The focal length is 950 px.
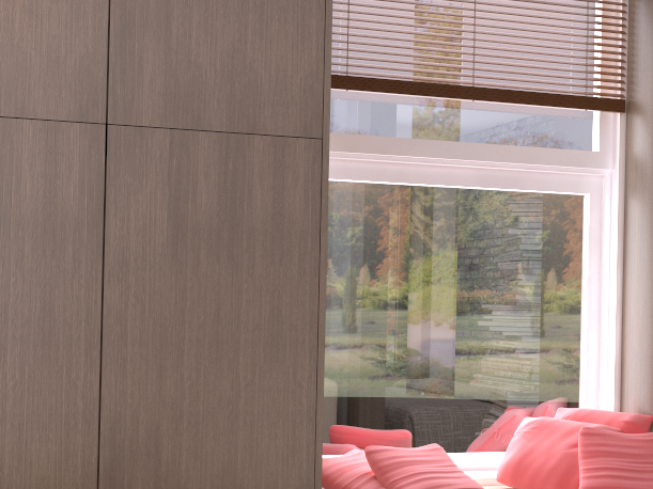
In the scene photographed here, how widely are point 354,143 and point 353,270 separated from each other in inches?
20.2

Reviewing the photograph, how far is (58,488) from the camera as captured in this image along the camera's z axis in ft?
9.55

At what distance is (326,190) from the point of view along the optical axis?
123 inches

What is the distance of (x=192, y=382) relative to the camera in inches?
118

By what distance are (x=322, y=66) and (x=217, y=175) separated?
0.50 metres

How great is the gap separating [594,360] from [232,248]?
1.83 meters

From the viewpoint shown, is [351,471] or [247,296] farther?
[351,471]

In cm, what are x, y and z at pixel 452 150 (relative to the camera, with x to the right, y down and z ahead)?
(52, -39, 390)

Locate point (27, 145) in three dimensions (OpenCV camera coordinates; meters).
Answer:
(-0.90, -0.30, 2.96)

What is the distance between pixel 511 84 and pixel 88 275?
1.93 meters

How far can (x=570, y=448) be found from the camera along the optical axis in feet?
11.9

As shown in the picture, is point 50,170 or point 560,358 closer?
point 50,170

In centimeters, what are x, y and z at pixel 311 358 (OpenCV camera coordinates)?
(-5, 37, 309)

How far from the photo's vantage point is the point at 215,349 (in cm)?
303

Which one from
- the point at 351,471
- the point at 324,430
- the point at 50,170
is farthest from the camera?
the point at 324,430

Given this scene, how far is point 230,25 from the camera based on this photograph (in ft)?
10.2

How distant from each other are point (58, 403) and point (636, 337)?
229 cm

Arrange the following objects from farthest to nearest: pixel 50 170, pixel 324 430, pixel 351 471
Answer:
pixel 324 430 > pixel 351 471 > pixel 50 170

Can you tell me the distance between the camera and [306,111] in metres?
3.14

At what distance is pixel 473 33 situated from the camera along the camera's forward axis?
390 cm

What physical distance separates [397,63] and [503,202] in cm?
74

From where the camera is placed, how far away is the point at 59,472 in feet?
9.56

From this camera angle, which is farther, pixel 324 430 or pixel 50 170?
pixel 324 430
